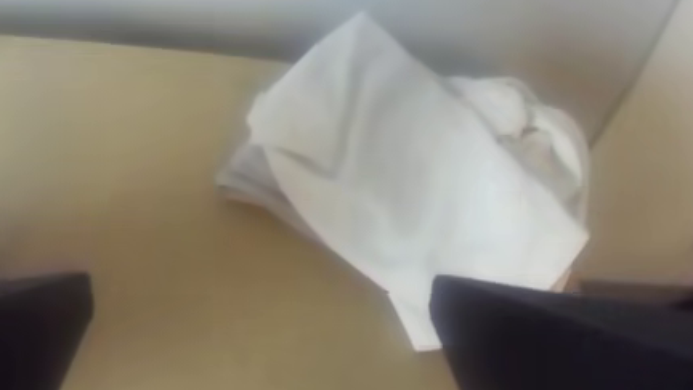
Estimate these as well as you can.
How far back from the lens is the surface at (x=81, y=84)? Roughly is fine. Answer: Looks like 494 millimetres.
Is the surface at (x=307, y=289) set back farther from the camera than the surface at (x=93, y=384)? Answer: Yep
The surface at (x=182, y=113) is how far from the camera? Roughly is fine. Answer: Maybe 493 millimetres.
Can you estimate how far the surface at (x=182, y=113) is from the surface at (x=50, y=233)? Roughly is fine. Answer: They're about 168 millimetres apart.
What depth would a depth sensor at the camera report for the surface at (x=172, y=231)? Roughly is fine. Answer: 422 millimetres or so.
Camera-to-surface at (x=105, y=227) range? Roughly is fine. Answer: 412 millimetres or so.
